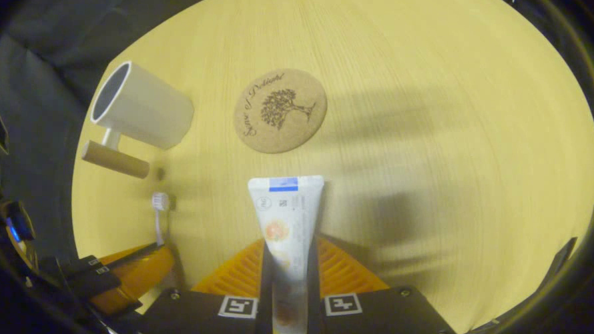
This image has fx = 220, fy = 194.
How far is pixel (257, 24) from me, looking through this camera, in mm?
246 millimetres

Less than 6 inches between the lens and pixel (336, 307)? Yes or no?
yes

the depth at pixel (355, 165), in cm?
16.4 centimetres

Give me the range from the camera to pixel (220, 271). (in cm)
9.9 centimetres

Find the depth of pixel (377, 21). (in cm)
18.7 centimetres

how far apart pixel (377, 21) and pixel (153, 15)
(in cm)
65.1 centimetres

